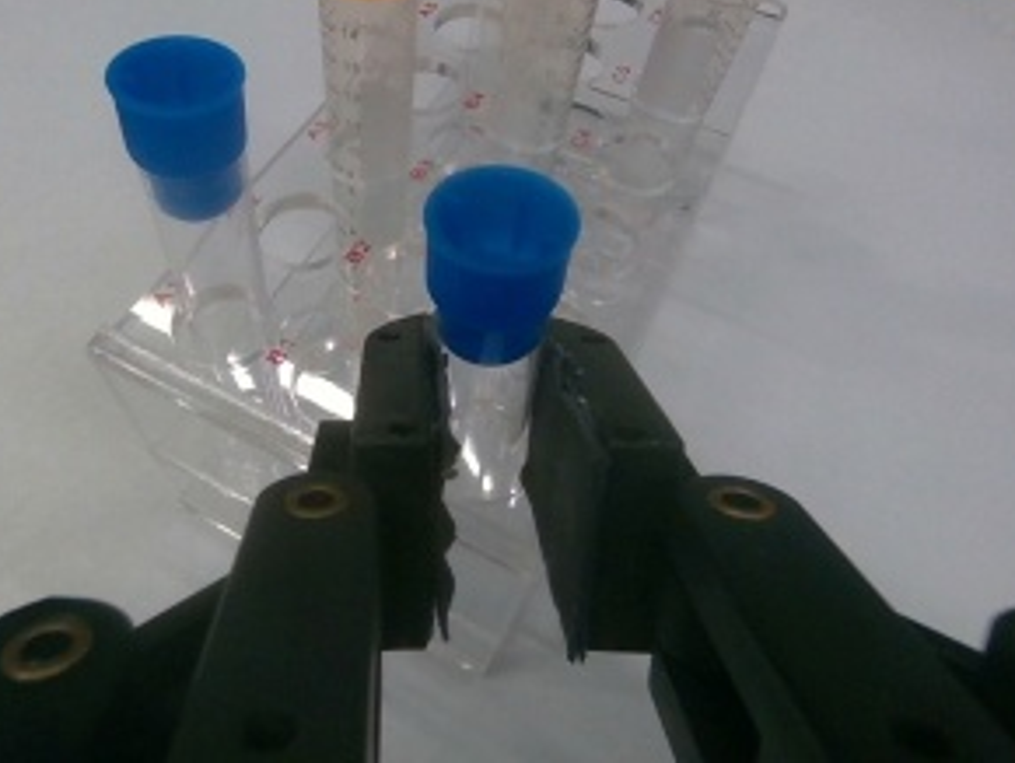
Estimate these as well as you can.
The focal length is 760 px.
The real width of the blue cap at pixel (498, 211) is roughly 1 centimeter.
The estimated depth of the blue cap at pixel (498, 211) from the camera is 7 centimeters.
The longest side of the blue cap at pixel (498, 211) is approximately 2 centimeters.
